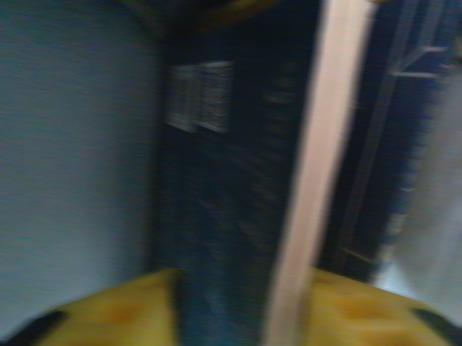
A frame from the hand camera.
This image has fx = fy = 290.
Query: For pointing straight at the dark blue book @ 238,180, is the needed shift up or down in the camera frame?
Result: up
